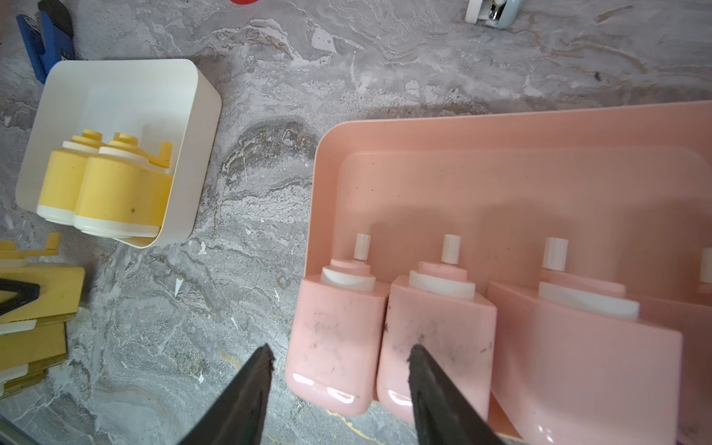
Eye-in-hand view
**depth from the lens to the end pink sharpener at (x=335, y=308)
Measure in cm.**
14.0 centimetres

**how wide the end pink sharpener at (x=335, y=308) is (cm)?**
5.2 centimetres

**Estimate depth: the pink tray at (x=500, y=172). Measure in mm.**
195 millimetres

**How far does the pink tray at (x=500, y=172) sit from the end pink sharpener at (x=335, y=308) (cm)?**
16.1 centimetres

